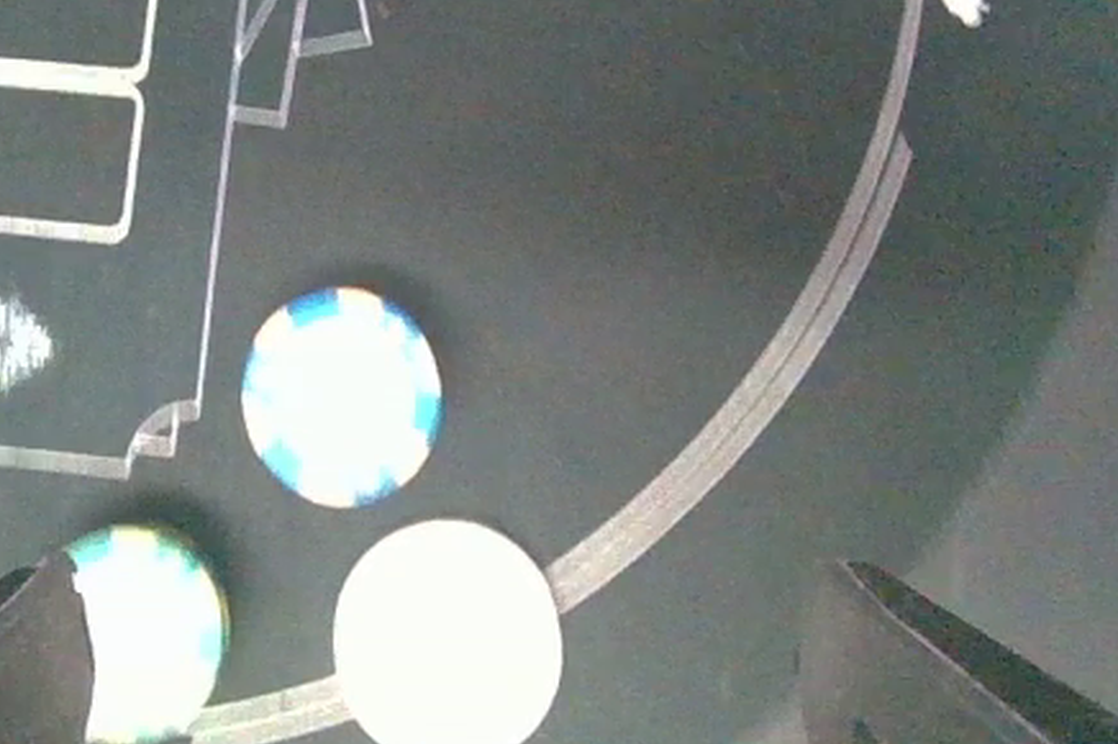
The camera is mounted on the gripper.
> How wide is the chip at (342, 391) from the gripper's point of view? Reply in plain English.
The physical width of the chip at (342, 391) comes out to 40 mm.
> What distance is the chip at (342, 391) from the camera at? Reply in plain English.
The camera sees the chip at (342, 391) at a depth of 203 mm.
> How far is it from the white disc at (444, 611) over to the chip at (342, 391)? Reply in plain English.
From the white disc at (444, 611) to the chip at (342, 391) it is 52 mm.
